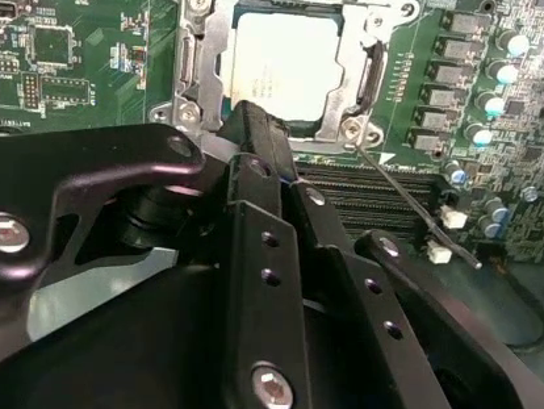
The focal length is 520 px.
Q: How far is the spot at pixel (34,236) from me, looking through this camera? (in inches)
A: Roughly 2.7 in.
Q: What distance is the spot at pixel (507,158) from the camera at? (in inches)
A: Roughly 9.9 in.
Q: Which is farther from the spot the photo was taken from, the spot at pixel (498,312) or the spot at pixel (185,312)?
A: The spot at pixel (498,312).
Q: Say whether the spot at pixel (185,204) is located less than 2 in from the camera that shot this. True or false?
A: False.
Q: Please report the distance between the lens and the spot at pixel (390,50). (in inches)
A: Roughly 8.5 in.
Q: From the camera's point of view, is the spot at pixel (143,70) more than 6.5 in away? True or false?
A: True.
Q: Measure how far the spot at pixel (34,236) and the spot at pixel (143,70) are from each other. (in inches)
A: Roughly 6.1 in.
